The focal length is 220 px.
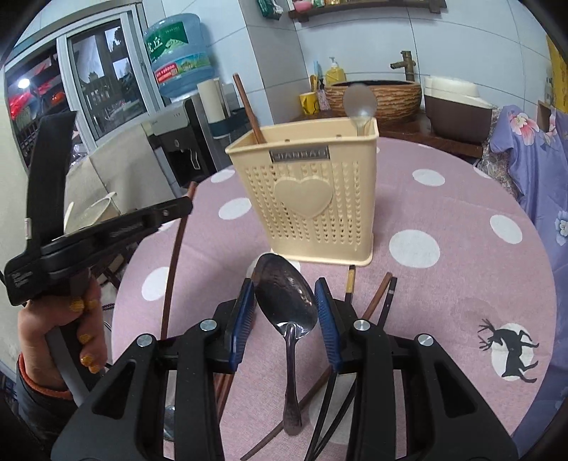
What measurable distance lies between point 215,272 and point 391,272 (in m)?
0.231

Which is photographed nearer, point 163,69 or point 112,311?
point 112,311

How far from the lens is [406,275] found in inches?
8.64

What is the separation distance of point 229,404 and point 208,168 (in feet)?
2.707

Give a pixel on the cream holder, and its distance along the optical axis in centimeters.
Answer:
[312,184], 19.2 centimeters

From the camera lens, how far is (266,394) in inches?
6.18

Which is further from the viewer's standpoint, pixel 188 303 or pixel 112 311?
pixel 112 311

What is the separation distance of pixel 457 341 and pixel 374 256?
5.78 inches

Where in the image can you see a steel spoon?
(286, 294)

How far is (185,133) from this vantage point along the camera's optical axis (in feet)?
2.409

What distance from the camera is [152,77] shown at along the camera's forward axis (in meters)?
0.748

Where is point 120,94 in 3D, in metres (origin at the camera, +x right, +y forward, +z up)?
(-0.809, 0.690, 0.663)

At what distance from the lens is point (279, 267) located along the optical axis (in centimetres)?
12.2

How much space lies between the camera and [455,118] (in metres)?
0.405

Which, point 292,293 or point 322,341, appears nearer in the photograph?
point 292,293

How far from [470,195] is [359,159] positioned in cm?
30.3

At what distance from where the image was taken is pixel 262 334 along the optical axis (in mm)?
209

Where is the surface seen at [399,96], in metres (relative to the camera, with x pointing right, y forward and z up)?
(0.365, 0.529, 0.418)

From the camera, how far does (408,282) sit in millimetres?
211
